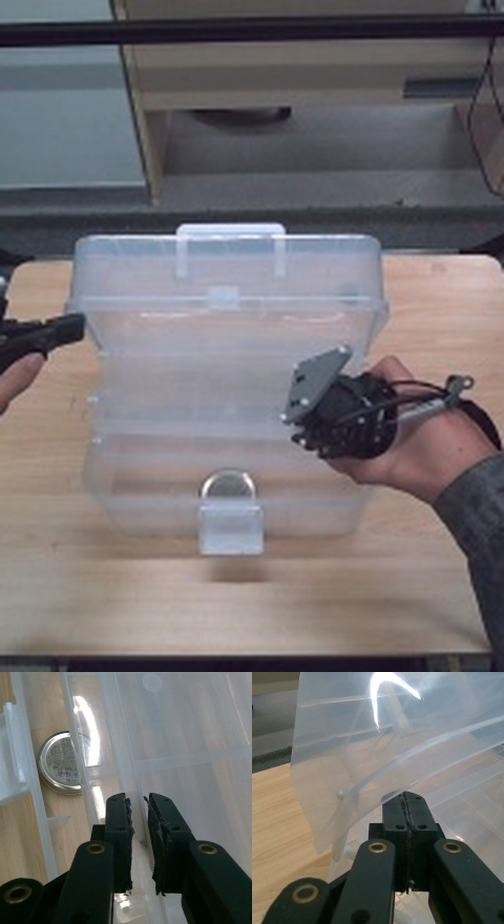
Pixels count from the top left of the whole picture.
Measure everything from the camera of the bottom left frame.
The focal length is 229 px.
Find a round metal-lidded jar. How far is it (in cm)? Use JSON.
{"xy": [59, 770], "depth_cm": 23.9}
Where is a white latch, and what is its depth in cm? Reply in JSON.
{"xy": [1, 761], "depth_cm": 19.0}
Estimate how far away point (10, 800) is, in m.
0.182
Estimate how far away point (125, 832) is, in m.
0.082
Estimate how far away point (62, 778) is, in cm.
23.8
